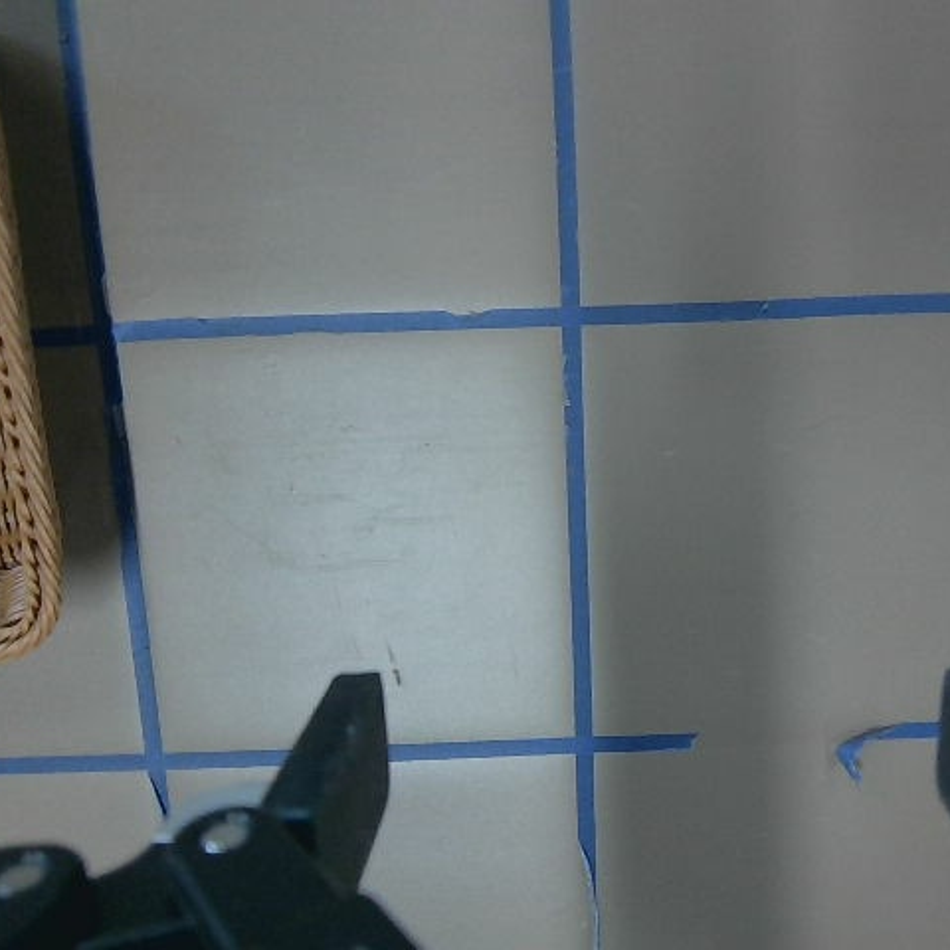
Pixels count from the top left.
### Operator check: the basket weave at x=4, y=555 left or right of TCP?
I'm going with left.

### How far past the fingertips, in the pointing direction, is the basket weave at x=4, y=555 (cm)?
Roughly 29.4 centimetres ahead of the tips.

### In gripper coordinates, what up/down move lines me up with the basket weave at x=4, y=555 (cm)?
Shift 6.7 centimetres down.

